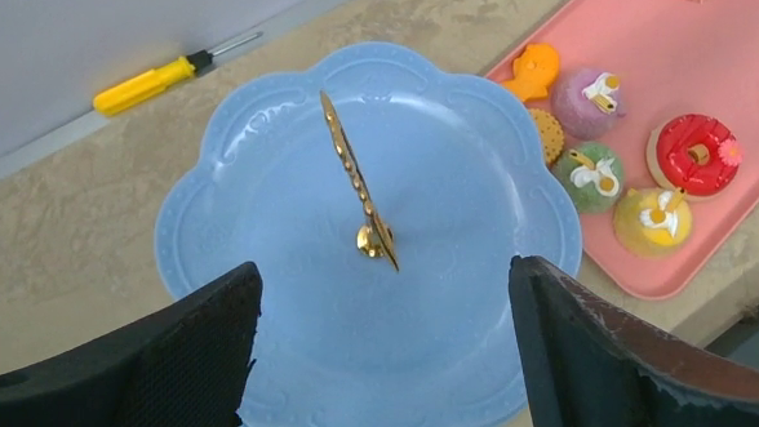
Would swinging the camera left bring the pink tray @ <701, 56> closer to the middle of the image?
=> no
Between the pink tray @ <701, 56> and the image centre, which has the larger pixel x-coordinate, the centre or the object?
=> the object
